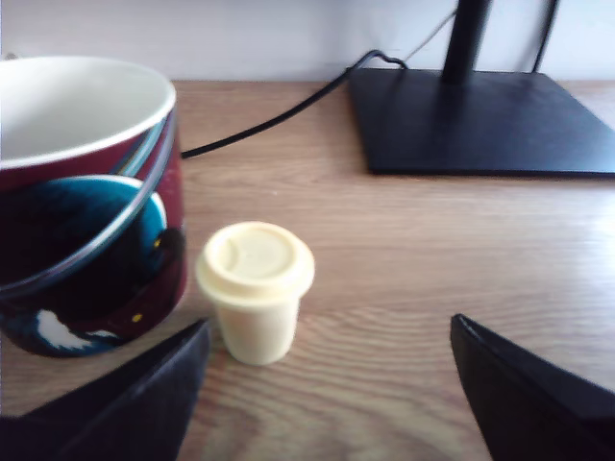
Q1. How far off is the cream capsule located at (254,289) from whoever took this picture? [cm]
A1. Depth: 12.6 centimetres.

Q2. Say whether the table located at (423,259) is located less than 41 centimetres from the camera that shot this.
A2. yes

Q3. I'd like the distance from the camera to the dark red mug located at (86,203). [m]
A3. It's roughly 0.116 metres from the lens.

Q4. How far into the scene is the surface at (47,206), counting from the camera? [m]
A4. Maybe 0.110 metres.

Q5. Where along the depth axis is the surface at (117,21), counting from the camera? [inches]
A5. Estimated at 14.0 inches.

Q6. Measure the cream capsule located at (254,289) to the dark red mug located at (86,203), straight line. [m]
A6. That's roughly 0.050 metres.

